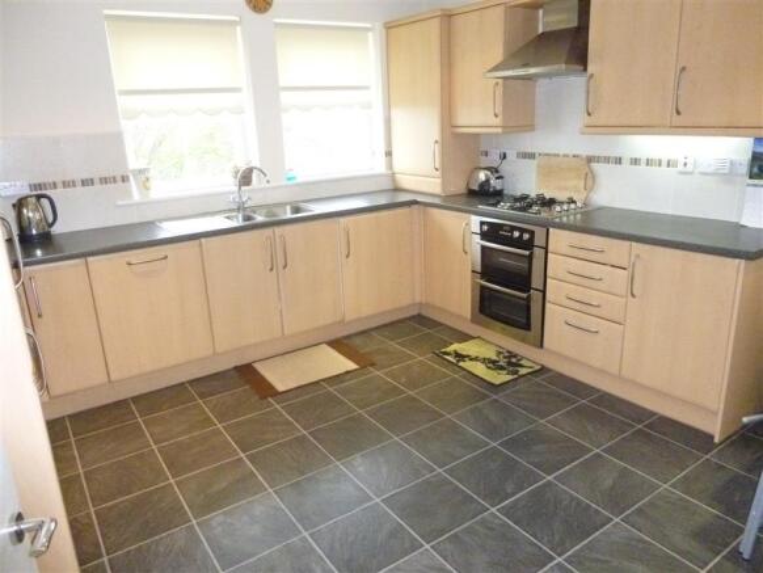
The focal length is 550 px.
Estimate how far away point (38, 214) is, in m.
2.996
